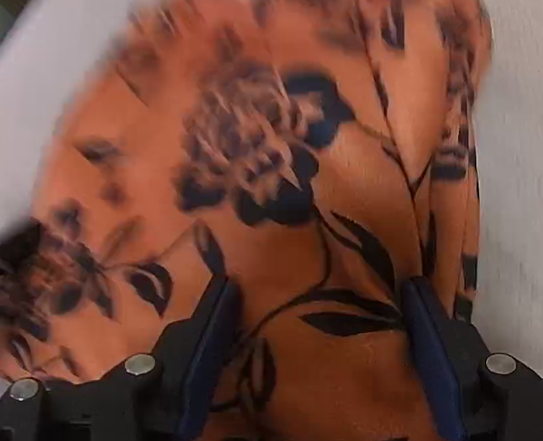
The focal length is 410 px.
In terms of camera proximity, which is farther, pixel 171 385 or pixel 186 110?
pixel 186 110

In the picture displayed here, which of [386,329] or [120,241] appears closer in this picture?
[386,329]

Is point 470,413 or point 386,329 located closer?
point 470,413

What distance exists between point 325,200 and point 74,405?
0.093m

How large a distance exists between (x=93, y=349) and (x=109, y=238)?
49 millimetres

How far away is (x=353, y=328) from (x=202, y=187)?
0.083 m

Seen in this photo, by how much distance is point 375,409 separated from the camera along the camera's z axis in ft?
0.314

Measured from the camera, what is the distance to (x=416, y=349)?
9.9cm

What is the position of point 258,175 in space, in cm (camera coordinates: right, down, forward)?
(-0.5, -1.6, 14.7)

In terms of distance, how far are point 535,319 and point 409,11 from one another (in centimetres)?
14.0

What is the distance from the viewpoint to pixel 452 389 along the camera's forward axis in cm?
7.2

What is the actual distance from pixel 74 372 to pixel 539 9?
1.017 feet

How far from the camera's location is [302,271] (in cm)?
12.2

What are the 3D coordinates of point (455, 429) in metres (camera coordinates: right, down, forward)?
(0.034, 0.042, 0.067)

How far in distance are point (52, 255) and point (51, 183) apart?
4.8 cm

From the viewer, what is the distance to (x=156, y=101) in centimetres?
20.3

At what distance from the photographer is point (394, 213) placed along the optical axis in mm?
121

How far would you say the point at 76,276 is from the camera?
17.2 centimetres

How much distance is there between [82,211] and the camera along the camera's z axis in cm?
18.9

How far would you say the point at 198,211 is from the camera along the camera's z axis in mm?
155

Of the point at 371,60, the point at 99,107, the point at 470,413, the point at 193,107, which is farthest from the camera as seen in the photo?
the point at 99,107

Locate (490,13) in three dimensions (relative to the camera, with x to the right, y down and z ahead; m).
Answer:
(0.131, -0.124, 0.199)

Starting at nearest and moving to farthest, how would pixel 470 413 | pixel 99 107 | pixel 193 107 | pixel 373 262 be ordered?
pixel 470 413
pixel 373 262
pixel 193 107
pixel 99 107
